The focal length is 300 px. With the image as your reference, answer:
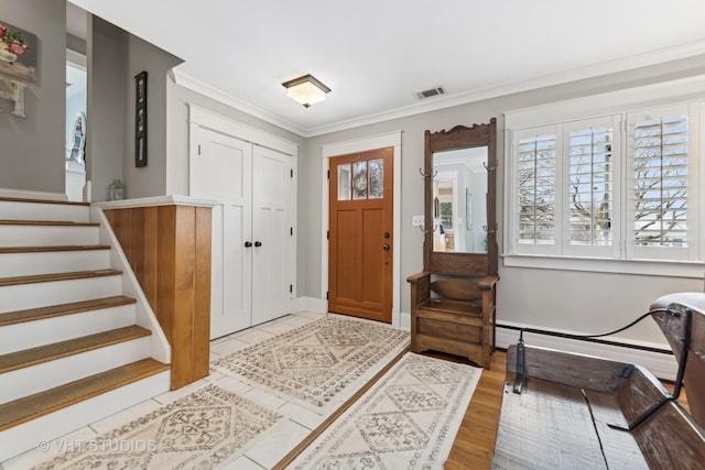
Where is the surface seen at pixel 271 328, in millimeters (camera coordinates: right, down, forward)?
(-889, 1028, 3281)

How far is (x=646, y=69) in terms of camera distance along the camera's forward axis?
7.54 ft

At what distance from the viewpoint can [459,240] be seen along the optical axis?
9.66 feet

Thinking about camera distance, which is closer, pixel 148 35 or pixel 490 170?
pixel 148 35

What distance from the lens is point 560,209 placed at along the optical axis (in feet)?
8.38

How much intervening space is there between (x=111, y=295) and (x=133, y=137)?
162 centimetres

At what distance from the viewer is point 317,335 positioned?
3.08 m

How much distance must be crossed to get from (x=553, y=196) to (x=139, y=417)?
11.1ft

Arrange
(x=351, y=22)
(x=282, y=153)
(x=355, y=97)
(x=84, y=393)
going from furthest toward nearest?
(x=282, y=153), (x=355, y=97), (x=351, y=22), (x=84, y=393)

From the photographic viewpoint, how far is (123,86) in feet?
10.7

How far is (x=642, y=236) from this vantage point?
90.0 inches

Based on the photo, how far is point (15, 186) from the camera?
3025mm

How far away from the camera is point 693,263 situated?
2.13m

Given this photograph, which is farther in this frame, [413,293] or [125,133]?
[125,133]

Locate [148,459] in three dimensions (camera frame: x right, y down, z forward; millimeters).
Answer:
(-948, 1043, 1387)

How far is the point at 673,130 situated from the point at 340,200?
3002mm

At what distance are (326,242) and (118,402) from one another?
2549 millimetres

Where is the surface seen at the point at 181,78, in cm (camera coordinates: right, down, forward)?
(-152, -139, 265)

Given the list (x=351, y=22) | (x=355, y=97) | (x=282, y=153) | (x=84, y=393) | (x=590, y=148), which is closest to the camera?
(x=84, y=393)

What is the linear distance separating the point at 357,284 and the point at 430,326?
1245 mm

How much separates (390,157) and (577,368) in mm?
2794

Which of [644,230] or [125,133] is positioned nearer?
[644,230]

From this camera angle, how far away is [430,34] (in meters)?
2.08
